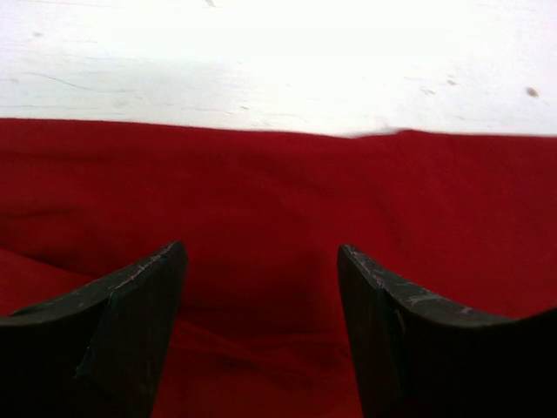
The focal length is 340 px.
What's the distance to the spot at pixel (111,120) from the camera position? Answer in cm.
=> 17.3
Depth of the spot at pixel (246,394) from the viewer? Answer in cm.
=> 15.7
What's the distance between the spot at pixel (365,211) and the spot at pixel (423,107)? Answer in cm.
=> 7.4
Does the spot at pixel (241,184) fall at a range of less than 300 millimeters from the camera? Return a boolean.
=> True
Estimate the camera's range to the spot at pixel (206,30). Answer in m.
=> 0.186
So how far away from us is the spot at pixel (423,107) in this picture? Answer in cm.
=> 19.9
